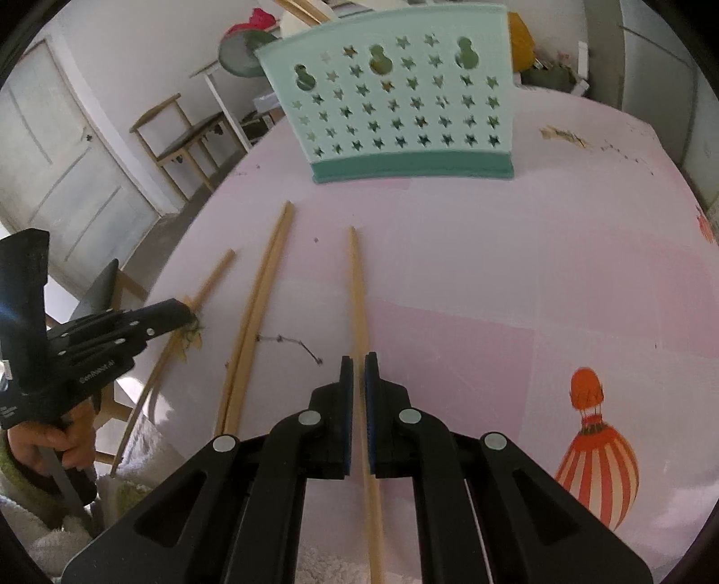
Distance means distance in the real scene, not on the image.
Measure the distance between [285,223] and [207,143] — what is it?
74.63 inches

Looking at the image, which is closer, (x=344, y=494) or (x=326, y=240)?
(x=344, y=494)

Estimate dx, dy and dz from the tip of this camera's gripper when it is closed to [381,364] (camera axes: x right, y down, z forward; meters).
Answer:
(0.012, -0.002, 0.009)

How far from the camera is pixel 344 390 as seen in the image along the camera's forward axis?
9.3 cm

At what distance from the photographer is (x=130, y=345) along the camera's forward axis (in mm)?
124

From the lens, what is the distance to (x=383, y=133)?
190mm

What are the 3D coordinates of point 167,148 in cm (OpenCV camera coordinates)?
(-114.4, -90.1, 120.9)

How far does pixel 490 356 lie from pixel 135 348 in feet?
0.662

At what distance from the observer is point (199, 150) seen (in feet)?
4.805

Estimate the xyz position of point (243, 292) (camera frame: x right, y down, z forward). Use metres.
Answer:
(-0.084, -0.003, 0.195)

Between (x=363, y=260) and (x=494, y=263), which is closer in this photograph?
(x=494, y=263)

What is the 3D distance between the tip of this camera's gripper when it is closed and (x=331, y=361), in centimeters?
2.3

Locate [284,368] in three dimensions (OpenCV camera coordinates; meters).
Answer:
(-0.041, 0.041, 0.152)

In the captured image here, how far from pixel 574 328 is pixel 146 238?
2.146 metres

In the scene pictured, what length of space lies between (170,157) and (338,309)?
1.572 m

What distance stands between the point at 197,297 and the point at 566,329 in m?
0.266

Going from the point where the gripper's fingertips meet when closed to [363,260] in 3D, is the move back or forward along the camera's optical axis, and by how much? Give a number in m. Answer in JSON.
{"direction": "forward", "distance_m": 0.050}

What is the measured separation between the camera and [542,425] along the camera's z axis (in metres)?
0.097

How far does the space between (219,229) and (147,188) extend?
1775mm

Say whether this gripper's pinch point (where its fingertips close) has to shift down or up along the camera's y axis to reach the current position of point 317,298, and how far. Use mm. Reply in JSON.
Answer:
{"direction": "up", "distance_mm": 36}

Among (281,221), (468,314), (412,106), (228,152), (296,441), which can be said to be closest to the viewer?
(296,441)

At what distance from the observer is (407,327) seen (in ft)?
0.478

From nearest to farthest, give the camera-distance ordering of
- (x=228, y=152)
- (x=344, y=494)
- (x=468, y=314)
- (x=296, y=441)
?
1. (x=296, y=441)
2. (x=344, y=494)
3. (x=468, y=314)
4. (x=228, y=152)

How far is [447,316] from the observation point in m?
0.143

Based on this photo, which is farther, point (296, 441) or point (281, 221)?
point (281, 221)

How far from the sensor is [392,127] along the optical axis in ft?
0.600

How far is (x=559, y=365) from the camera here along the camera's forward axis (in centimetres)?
10.9
